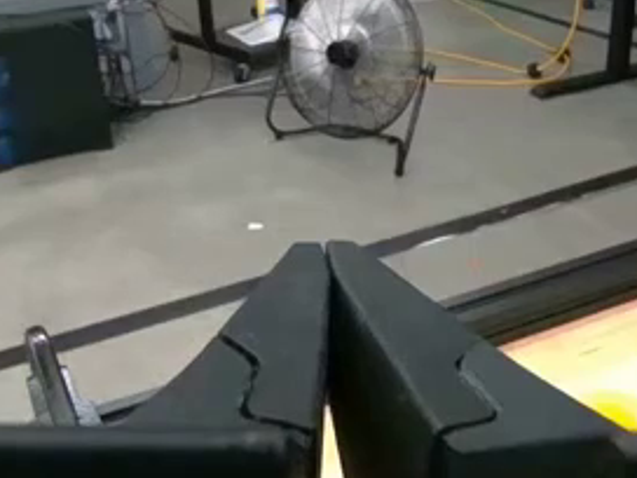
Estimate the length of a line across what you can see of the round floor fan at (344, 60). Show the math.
True span ≈ 47.2 cm
Endpoints: (283, 43), (424, 84)
Span in pixels = √((424 − 283)² + (84 − 43)²) = 147 px
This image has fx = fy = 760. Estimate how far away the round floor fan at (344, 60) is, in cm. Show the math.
Depth = focal length × true span / span in pixels = 760 × 47.2 / 147 = 244.0 cm
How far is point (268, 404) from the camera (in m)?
0.061
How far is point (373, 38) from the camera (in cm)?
226.4
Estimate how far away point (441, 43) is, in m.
3.404
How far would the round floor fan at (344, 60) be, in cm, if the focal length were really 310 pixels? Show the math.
Depth = focal length × true span / span in pixels = 310 × 47.2 / 147 = 99.5 cm
